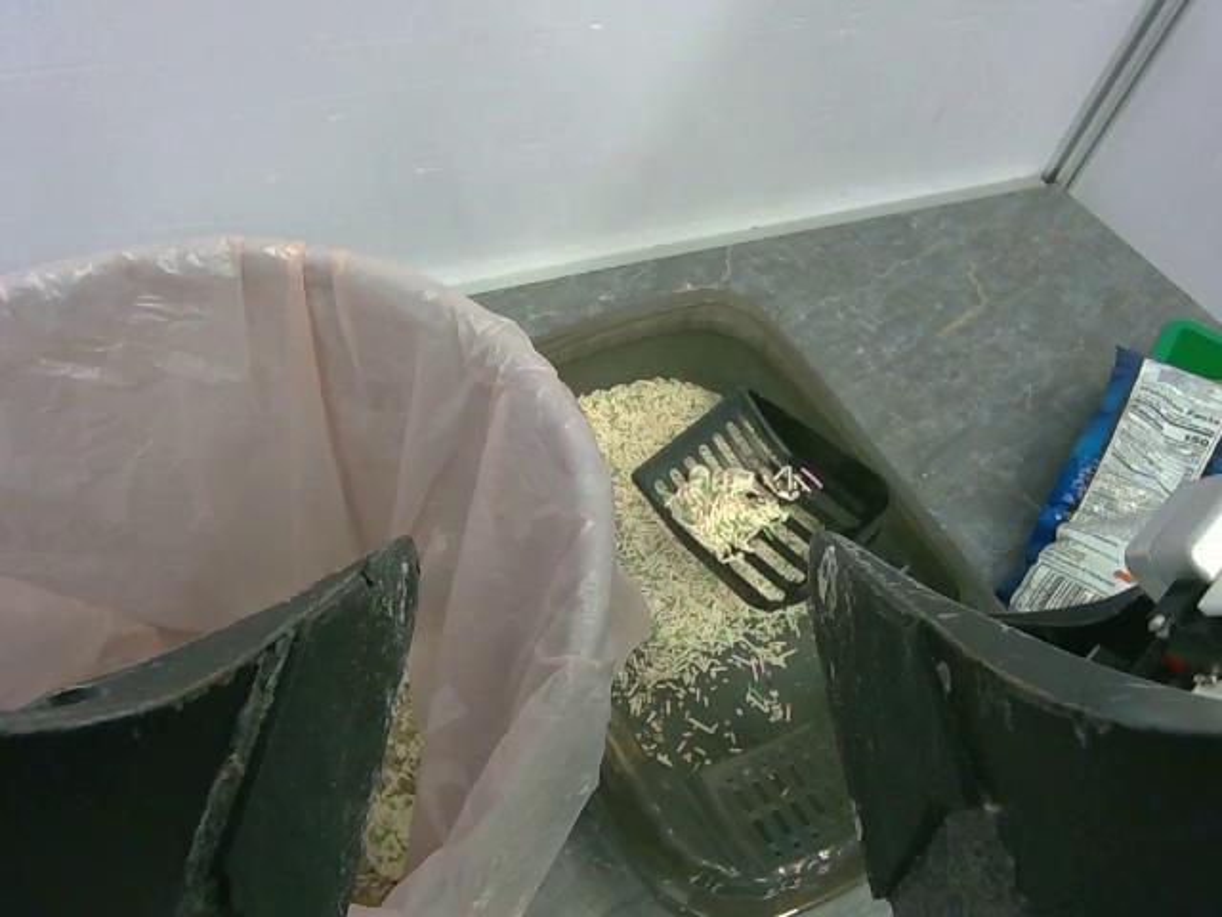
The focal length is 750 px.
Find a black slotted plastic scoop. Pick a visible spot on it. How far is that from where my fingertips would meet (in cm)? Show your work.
Where the fingertips would meet: pixel (611, 558), depth ≈ 14.9 cm
Black slotted plastic scoop: pixel (749, 434), depth ≈ 42.5 cm
Forward = object depth - fingertip depth = 42.5 - 14.9 = 27.6 cm
Right of the fingertips ≈ 7.4 cm
Down from the fingertips ≈ -3.4 cm
Distance = √(forward² + right² + down²) = √(27.6² + 7.4² + (-3.4)²) = 28.8 cm
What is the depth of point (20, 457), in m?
0.267
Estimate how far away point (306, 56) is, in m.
0.485
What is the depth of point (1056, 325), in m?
0.691
